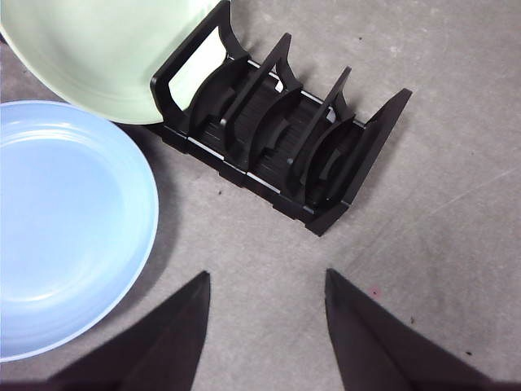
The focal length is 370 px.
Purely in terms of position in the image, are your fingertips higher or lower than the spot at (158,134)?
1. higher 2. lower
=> 2
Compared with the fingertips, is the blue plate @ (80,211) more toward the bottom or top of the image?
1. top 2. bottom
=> 1
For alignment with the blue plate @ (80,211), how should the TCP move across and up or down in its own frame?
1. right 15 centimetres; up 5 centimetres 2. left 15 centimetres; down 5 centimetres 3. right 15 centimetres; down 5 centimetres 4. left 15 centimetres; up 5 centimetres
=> 2
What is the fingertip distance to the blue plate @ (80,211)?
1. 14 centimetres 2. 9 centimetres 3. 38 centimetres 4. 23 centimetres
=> 4
